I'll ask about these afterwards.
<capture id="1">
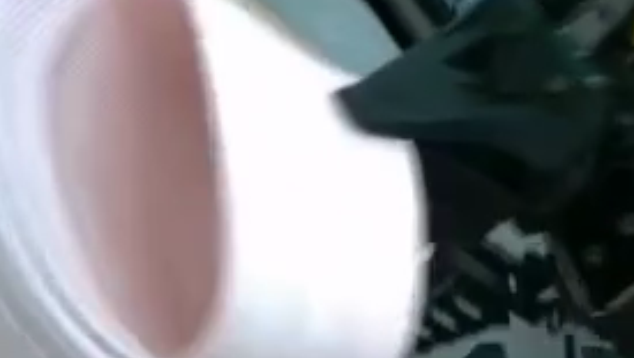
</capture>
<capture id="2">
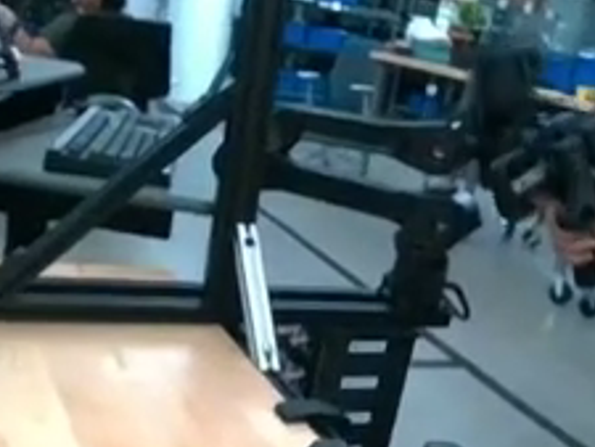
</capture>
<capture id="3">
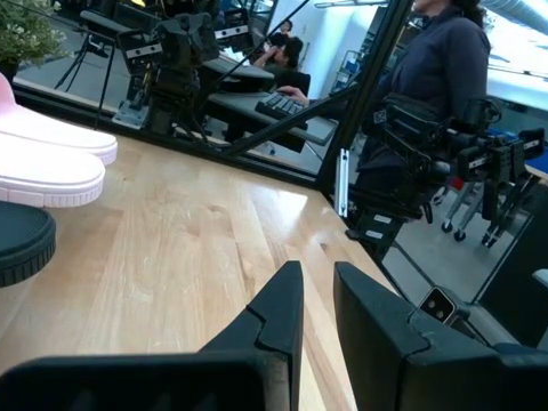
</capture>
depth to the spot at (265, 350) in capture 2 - 803mm
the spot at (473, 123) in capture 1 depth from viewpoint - 201mm
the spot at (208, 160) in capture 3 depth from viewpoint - 752mm
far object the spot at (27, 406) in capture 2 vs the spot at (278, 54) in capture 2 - the spot at (278, 54) in capture 2
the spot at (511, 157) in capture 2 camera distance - 892mm
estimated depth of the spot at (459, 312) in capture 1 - 957mm
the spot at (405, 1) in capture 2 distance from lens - 5652mm
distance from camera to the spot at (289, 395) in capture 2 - 747mm
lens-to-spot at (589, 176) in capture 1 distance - 226mm
